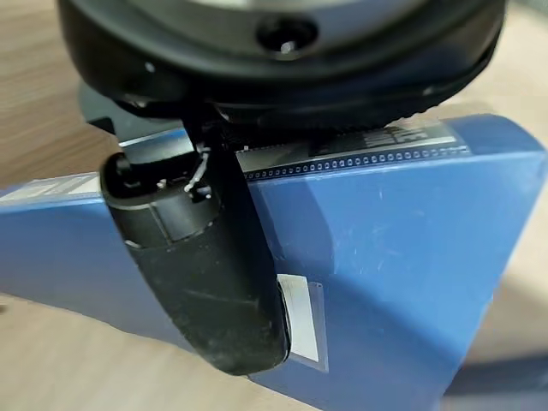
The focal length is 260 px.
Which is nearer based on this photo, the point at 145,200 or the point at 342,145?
the point at 145,200

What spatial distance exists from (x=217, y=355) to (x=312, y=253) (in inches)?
1.67

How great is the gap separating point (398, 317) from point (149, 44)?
4.28 inches

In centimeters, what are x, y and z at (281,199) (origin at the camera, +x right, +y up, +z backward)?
(0.2, 0.4, -7.4)

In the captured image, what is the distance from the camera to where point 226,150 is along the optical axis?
0.201ft

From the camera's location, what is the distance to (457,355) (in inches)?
4.25

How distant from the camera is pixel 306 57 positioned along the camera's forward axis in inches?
1.74

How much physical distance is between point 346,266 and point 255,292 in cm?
3.5

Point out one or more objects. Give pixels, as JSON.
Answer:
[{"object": "label", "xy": [301, 329]}]

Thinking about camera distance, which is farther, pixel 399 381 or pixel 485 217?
pixel 399 381

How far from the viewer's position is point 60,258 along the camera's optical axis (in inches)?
5.27

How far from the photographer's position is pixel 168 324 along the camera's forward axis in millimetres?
162

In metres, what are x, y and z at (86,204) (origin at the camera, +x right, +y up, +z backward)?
(-0.074, 0.004, -0.103)

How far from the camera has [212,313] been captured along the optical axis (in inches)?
2.64

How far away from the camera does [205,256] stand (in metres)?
0.06

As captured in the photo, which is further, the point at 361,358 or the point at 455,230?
the point at 361,358

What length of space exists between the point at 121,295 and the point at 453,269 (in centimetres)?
16.0

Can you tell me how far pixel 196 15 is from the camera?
0.135 ft
